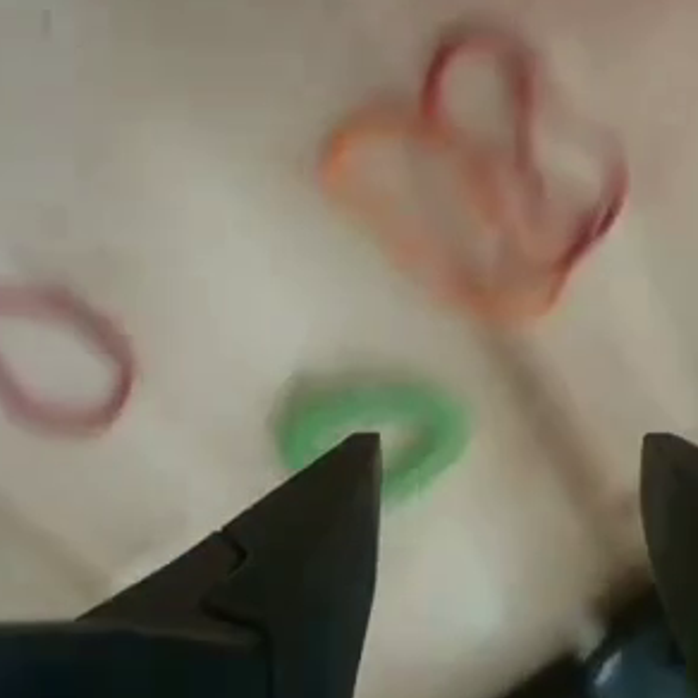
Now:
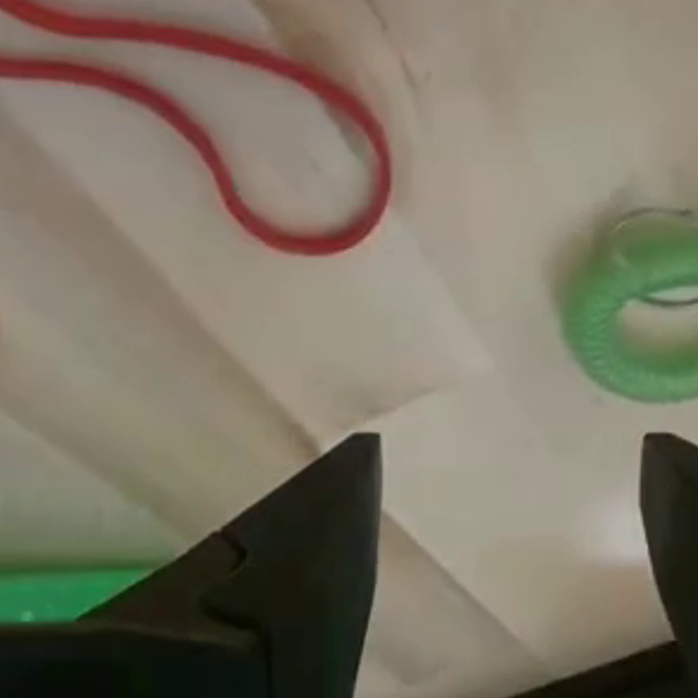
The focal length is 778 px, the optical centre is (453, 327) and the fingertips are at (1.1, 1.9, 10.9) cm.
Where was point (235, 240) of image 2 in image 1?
[18, 426]
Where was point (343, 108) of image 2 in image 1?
[86, 326]
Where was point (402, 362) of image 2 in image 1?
[165, 507]
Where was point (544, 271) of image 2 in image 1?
[267, 424]
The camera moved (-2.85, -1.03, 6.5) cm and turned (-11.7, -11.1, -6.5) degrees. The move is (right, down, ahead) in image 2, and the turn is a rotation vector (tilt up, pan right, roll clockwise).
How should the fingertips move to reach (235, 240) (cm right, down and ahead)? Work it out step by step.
Same point in image 1: (18, 426)
Lens distortion: small, but the point shifts too little to triangulate reliably
Estimated depth ≈ 13.5 cm
Right of the camera = (x − centre x) × depth / focal length = (235 − 453) × 13.5 / 778 = -3.8 cm
Down from the camera = (y − centre y) × depth / focal length = (240 − 327) × 13.5 / 778 = -1.5 cm
Offset = (right, down, depth) − fingertips = (-3.8, -1.5, 13.5) − (1.1, 1.9, 10.9) = (-4.9, -3.4, 2.6) cm
Would closing now pinch that exact spot? no
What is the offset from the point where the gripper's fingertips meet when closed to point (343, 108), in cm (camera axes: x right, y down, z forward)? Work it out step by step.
Same point in image 1: (86, 326)
Lens distortion: small
Corrected for the turn = (86, 326) rotated by (11.7, 11.1, 6.5) degrees = (261, 138)
Parallax in x = 261 − 343 = -82 px
Pixels from centre = 261 − 453 = -192 px
Depth = (focal length × move right − pixels from centre × move ahead) / parallax = (778 × (-2.85) − (-192) × 6.5) / (-82) = (-2217.3 − (-1248)) / (-82) = -969.3 / (-82) = 11.8 cm
Right of the camera = (x − centre x) × depth / focal length = (343 − 453) × 11.8 / 778 = -1.7 cm
Down from the camera = (y − centre y) × depth / focal length = (108 − 327) × 11.8 / 778 = -3.3 cm
Offset = (right, down, depth) − fingertips = (-1.7, -3.3, 11.8) − (1.1, 1.9, 10.9) = (-2.8, -5.2, 0.9) cm
Would closing now pinch that exact spot? no
